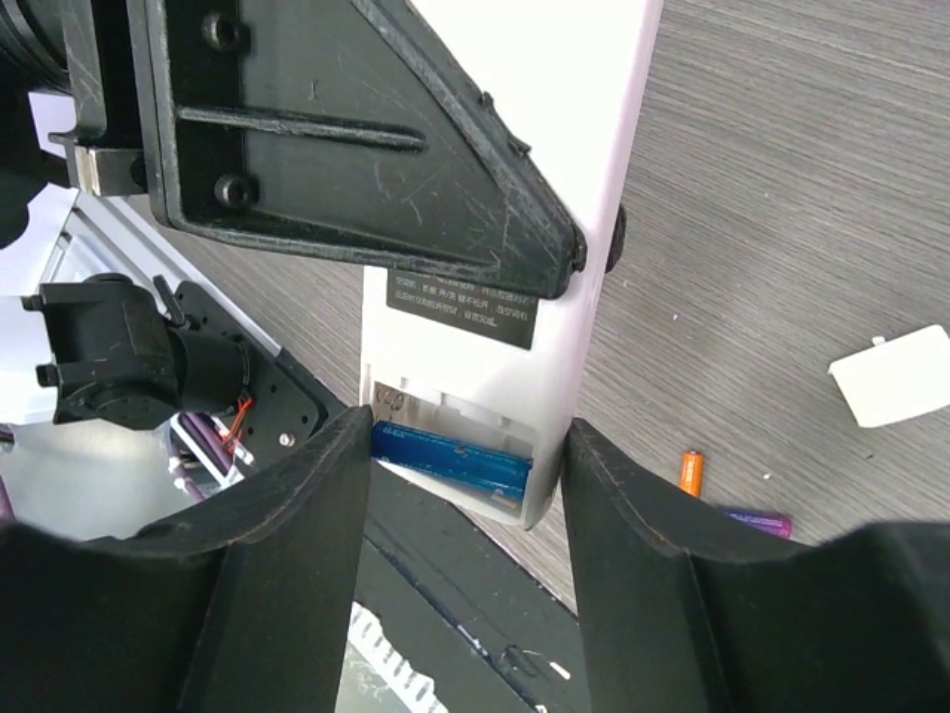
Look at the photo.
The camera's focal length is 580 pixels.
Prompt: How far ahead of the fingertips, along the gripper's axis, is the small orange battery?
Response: 6.3cm

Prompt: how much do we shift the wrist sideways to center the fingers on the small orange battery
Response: 11.3cm to the right

